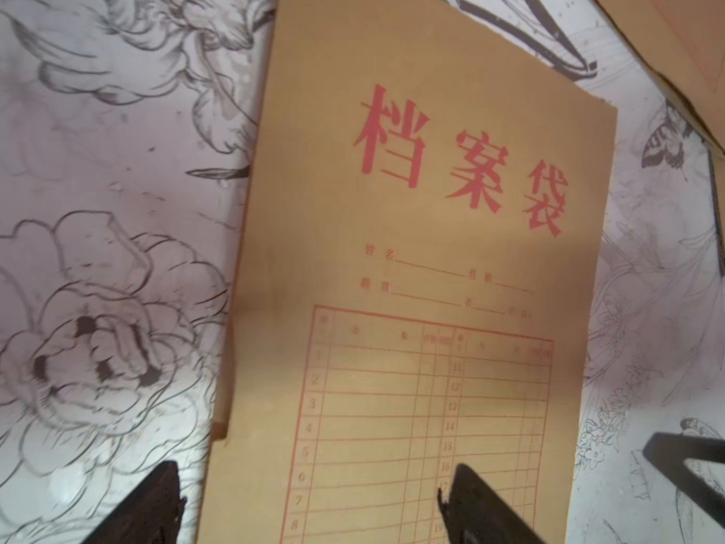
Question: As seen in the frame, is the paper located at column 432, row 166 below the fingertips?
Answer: no

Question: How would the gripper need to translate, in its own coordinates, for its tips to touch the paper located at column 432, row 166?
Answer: 2.4 inches right / 2.2 inches up / 5.1 inches forward

